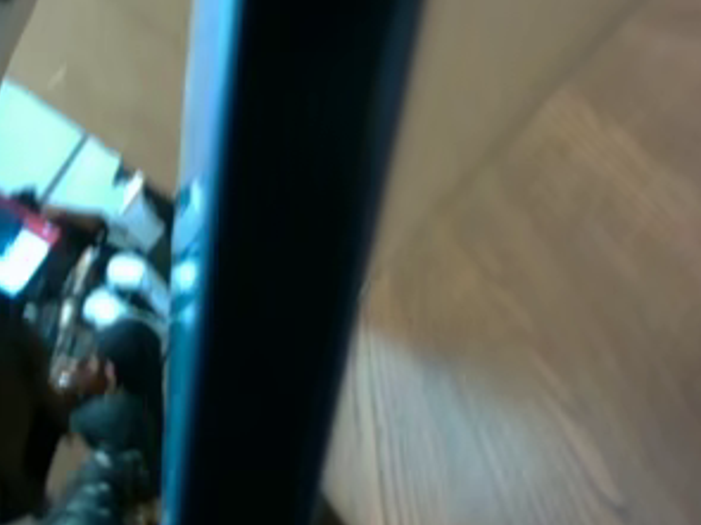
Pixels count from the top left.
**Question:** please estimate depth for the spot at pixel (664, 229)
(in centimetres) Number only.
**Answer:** 62.2

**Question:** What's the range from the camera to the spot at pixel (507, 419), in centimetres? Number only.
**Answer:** 63.5

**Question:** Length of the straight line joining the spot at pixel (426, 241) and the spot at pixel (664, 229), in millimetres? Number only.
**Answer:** 310

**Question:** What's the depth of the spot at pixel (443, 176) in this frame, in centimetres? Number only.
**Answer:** 88.6

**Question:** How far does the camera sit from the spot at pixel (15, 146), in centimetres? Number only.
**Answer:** 305.3

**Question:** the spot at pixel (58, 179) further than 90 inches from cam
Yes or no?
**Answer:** yes

